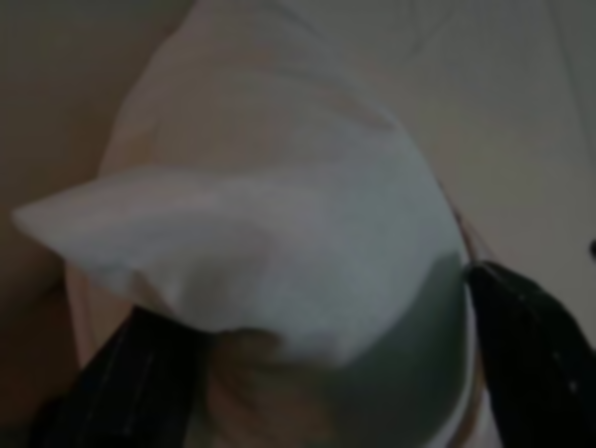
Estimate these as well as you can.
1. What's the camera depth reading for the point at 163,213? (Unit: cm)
about 6.8 cm
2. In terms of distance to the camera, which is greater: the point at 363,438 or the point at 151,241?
the point at 363,438
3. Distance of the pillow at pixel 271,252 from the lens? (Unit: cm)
about 7.3 cm
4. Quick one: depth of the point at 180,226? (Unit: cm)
about 6.9 cm
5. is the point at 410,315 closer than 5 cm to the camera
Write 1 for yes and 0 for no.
0
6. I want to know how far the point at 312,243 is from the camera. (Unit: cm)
about 7.6 cm
